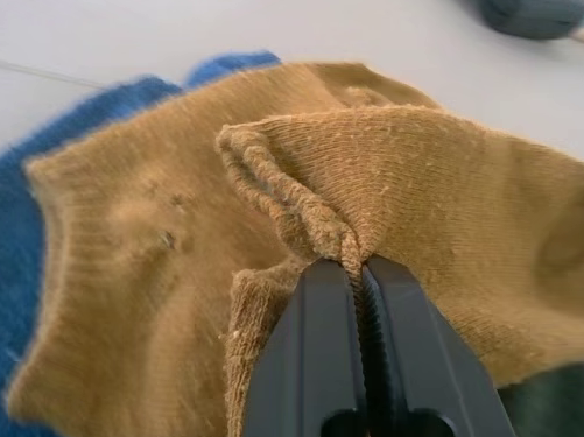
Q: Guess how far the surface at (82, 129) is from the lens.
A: approx. 0.167 m
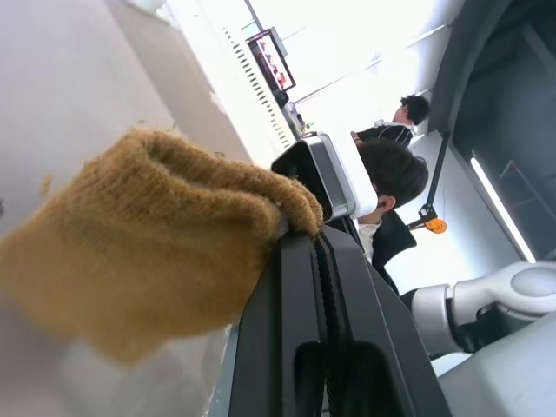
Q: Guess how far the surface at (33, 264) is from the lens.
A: approx. 0.114 m
